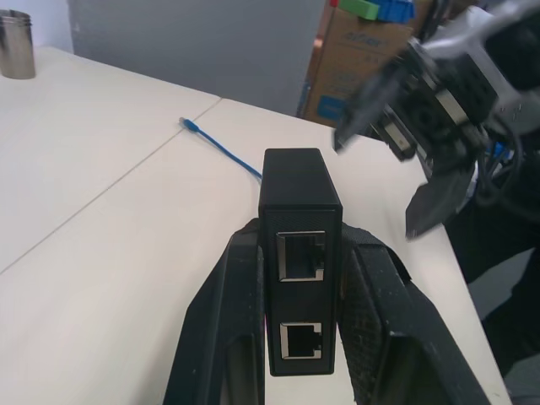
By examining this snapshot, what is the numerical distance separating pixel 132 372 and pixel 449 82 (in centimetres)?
24.7

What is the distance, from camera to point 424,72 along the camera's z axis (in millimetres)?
177

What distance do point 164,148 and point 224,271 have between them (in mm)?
388

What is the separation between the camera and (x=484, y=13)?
0.18m

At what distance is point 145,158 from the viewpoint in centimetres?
39.8

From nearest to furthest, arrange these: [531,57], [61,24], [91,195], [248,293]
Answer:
1. [248,293]
2. [531,57]
3. [91,195]
4. [61,24]

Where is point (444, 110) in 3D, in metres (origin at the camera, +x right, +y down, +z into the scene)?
(0.096, -0.052, 0.180)

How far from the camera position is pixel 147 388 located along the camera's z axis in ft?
0.63

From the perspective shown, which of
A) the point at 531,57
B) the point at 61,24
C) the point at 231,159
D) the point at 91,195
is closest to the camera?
the point at 531,57

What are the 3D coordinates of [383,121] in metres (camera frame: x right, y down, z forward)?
(0.068, -0.050, 0.198)

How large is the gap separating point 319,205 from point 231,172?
1.117ft

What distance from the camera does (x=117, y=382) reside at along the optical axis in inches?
7.51

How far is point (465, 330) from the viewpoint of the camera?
28.9cm

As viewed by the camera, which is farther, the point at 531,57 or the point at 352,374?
the point at 531,57

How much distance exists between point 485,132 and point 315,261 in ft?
0.51

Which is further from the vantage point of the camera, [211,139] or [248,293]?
[211,139]

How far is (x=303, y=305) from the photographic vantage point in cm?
8.3

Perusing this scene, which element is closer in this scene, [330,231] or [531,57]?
[330,231]

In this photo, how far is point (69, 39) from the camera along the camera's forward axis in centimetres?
72.4

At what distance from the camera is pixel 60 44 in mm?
705

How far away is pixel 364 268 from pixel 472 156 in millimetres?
150

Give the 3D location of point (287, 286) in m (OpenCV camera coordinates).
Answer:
(0.004, 0.020, 0.081)
